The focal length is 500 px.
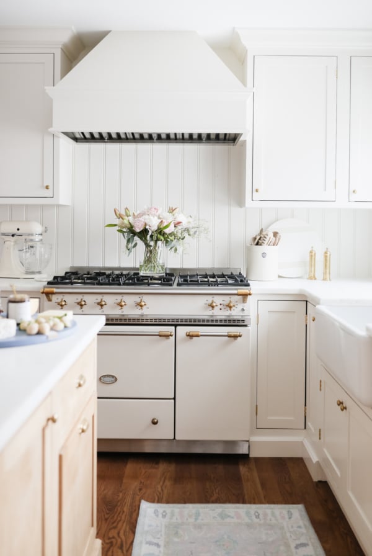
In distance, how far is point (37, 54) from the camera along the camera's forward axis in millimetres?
2924

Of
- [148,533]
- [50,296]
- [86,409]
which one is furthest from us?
[50,296]

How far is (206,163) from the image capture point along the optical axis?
127 inches

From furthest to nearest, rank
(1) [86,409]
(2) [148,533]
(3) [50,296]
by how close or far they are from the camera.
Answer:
(3) [50,296] → (2) [148,533] → (1) [86,409]

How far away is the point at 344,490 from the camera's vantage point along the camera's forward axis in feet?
6.38

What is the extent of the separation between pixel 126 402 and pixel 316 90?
81.9 inches

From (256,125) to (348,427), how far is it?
1.80 m

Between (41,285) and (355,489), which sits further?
(41,285)

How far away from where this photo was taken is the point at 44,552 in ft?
3.65

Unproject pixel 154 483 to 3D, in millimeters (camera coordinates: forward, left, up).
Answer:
(2426, 155, -999)

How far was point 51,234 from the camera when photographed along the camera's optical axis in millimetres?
3297

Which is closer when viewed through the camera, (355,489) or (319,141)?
(355,489)

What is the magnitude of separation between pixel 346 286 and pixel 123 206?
4.87 feet

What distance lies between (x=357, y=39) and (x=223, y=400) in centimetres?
218

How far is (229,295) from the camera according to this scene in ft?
8.70

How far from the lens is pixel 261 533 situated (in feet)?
6.61

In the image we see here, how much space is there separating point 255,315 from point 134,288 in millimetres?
670

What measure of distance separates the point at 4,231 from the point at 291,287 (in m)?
1.76

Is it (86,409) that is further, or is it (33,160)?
(33,160)

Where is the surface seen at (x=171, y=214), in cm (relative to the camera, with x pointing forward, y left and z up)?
(286, 8, 36)

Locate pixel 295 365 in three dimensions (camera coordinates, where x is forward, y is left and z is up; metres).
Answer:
(2.73, -0.60, -0.48)

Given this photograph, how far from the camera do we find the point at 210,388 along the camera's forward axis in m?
2.69

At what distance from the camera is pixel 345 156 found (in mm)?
2936
